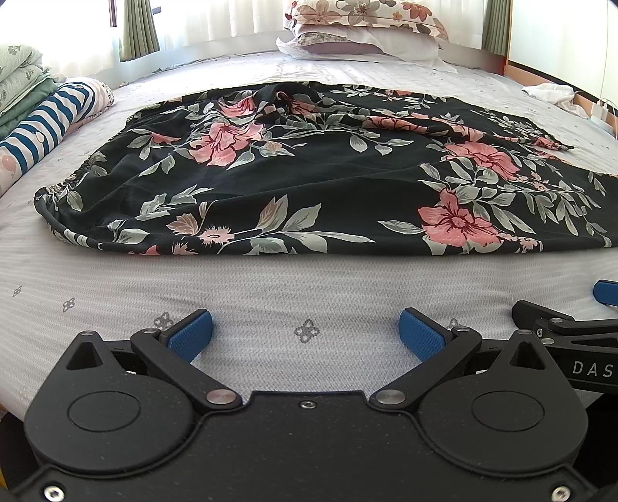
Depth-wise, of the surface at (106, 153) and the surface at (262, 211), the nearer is the surface at (262, 211).
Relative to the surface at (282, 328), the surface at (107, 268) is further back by 3.0 cm.
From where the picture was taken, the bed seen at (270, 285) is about 15.8 cm away.
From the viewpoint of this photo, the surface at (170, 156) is 26.4 cm away.
